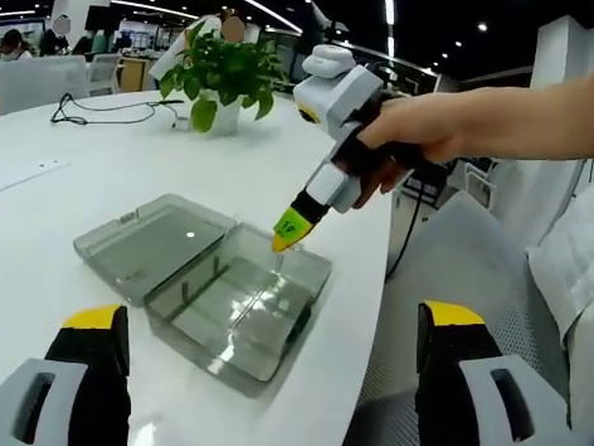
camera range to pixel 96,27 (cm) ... 192
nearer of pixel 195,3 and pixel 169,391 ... pixel 169,391
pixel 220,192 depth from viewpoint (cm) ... 44
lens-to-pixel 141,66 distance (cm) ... 356
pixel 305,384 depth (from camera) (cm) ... 20
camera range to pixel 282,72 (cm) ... 65
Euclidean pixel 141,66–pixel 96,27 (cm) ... 169
